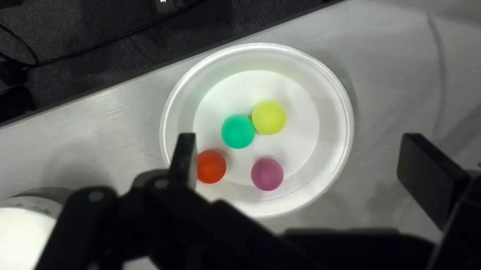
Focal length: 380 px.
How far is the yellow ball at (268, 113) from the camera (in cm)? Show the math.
Real span ~ 3.9 cm
Opposite edges: (268, 100), (268, 134)
Span in pixels = 134 - 100 = 34 px
Depth = focal length * real span / span in pixels = 380 * 3.9 / 34 = 43.6 cm
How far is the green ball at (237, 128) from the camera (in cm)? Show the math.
Real span ~ 3.9 cm
Opposite edges: (237, 115), (237, 148)
Span in pixels = 148 - 115 = 33 px
Depth = focal length * real span / span in pixels = 380 * 3.9 / 33 = 44.9 cm
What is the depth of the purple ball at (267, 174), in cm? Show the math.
Real span ~ 3.8 cm
Opposite edges: (255, 162), (278, 185)
Span in pixels = sqrt((278 - 255)**2 + (185 - 162)**2) = 33 px
Depth = focal length * real span / span in pixels = 380 * 3.8 / 33 = 43.8 cm
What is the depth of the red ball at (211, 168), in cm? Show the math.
Real span ~ 3.9 cm
Opposite edges: (211, 149), (211, 183)
Span in pixels = 183 - 149 = 34 px
Depth = focal length * real span / span in pixels = 380 * 3.9 / 34 = 43.6 cm
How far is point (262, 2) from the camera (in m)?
1.14
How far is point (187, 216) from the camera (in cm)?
9.4
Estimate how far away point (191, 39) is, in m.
1.17
